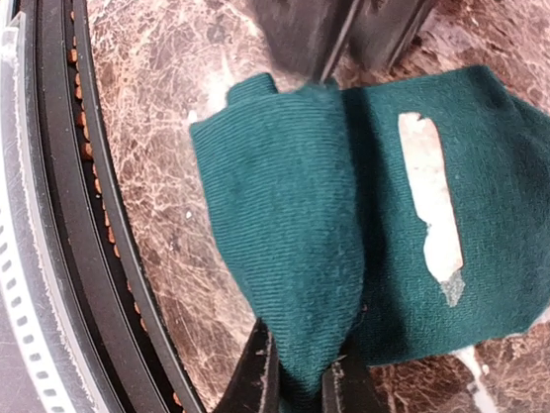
the fabric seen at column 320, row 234 depth	6.8 centimeters
